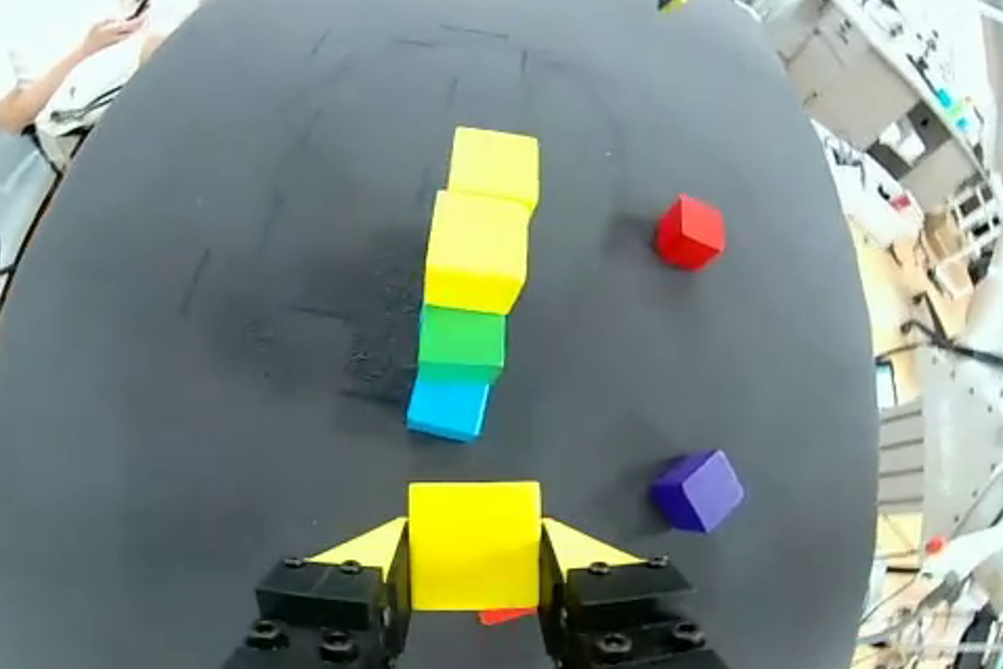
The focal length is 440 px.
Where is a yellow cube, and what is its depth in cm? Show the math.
Pixel: (479, 233)
Endpoints: (428, 246), (525, 260)
Size in pixels = sqrt((525 - 428)^2 + (260 - 246)^2) = 98 px
Physical size ≈ 3.0 cm
Depth = focal length * physical size / size in pixels = 440 * 3.0 / 98 = 13.5 cm
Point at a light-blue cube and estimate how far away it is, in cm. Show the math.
Pixel: (445, 409)
Endpoints: (409, 399), (483, 414)
Size in pixels = sqrt((483 - 409)^2 + (414 - 399)^2) = 76 px
Physical size ≈ 3.0 cm
Depth = focal length * physical size / size in pixels = 440 * 3.0 / 76 = 17.4 cm
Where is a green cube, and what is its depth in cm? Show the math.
Pixel: (460, 338)
Endpoints: (421, 341), (504, 349)
Size in pixels = sqrt((504 - 421)^2 + (349 - 341)^2) = 83 px
Physical size ≈ 2.9 cm
Depth = focal length * physical size / size in pixels = 440 * 2.9 / 83 = 15.4 cm
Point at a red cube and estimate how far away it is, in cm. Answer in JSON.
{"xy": [689, 242], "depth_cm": 22.5}
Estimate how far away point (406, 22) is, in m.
0.29
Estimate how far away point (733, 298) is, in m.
0.25
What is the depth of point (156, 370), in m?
0.19
